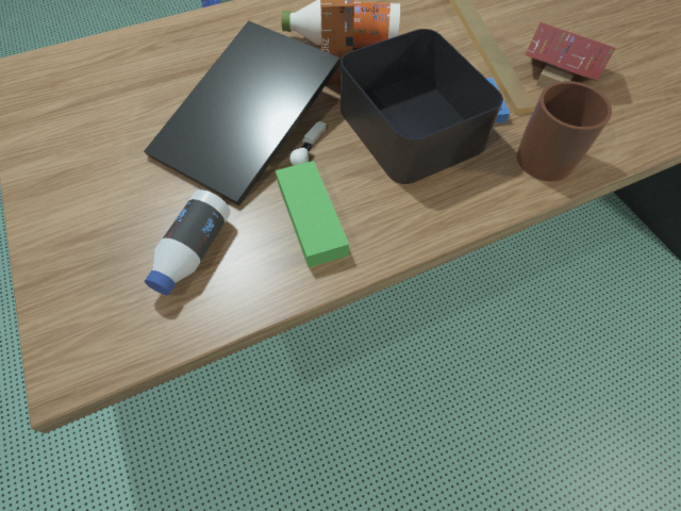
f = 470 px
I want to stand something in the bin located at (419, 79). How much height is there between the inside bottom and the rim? Approximately 3.2 inches
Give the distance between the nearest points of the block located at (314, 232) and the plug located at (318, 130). Approximately 2.0 inches
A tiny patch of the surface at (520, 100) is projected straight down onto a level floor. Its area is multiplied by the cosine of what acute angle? Approximately 1 deg
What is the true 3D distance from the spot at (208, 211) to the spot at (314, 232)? Approximately 4.9 inches
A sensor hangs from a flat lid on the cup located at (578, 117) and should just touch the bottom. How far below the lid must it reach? Approximately 3.7 inches
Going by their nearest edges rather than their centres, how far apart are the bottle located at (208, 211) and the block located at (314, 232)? Approximately 2.7 inches
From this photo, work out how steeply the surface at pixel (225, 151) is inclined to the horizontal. Approximately 13 deg
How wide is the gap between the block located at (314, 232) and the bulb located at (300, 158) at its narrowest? Approximately 0.4 inches
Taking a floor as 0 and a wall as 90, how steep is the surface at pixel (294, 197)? Approximately 0 deg
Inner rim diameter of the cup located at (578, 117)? Approximately 3.0 inches
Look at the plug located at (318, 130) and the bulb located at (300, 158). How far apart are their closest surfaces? Approximately 0.3 inches
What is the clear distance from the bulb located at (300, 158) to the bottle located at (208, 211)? Approximately 4.4 inches
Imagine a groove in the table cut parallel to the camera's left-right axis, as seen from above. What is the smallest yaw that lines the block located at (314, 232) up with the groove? Approximately 71 deg
